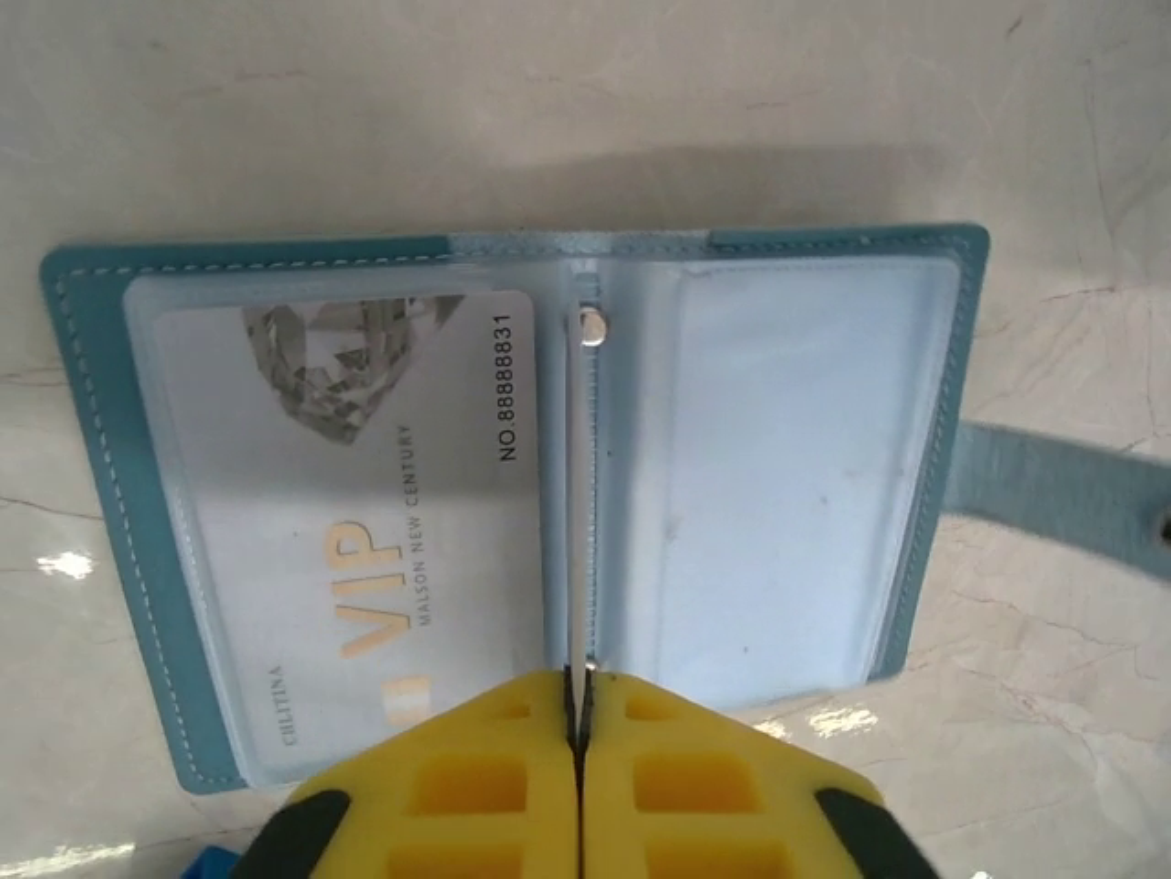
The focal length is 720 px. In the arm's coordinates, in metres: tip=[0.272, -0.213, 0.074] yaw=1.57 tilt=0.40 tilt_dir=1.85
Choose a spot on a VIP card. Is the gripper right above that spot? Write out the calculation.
VIP card: pixel (348, 531)
Spot straight below the gripper: (492, 569)
Error right in the picture ≈ -0.023 m
Error up in the picture ≈ 0.010 m
Picture right, in the arm's axes = (cos(yaw), sin(yaw)) = (cos(1.57), sin(1.57)) = (0.001, 1.000)
Picture up, in the arm's axes = (-sin(yaw), cos(yaw)) = (-1.000, 0.001)
Move = error right × picture right + error up × picture up = -0.023 × (0.001, 1.000) + 0.010 × (-1.000, 0.001) = (-0.010, -0.023) m
Target = tip + move = (0.272, -0.213) + (-0.010, -0.023) = (0.262, -0.236) m
Length of the move = √((-0.010)² + (-0.023)²) = 0.025 m
Lined up (within 0.02 m)? 0.025 ≥ 0.02, so no
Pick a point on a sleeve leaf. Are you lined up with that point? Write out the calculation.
Sleeve leaf: pixel (769, 477)
Spot straight below the gripper: (492, 569)
Error right in the picture ≈ 0.051 m
Error up in the picture ≈ 0.013 m
Picture right, in the arm's axes = (cos(yaw), sin(yaw)) = (cos(1.57), sin(1.57)) = (0.001, 1.000)
Picture up, in the arm's axes = (-sin(yaw), cos(yaw)) = (-1.000, 0.001)
Move = error right × picture right + error up × picture up = 0.051 × (0.001, 1.000) + 0.013 × (-1.000, 0.001) = (-0.013, 0.051) m
Target = tip + move = (0.272, -0.213) + (-0.013, 0.051) = (0.259, -0.162) m
Length of the move = √((-0.013)² + 0.051²) = 0.053 m
Lined up (within 0.02 m)? 0.053 ≥ 0.02, so no
